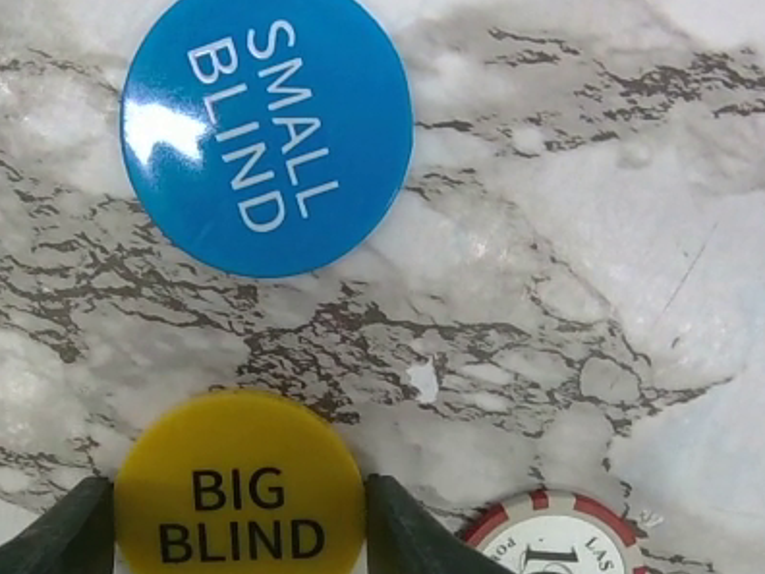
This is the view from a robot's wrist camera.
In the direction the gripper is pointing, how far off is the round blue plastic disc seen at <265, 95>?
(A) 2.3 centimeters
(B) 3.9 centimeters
B
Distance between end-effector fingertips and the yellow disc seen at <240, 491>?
0.6 centimeters
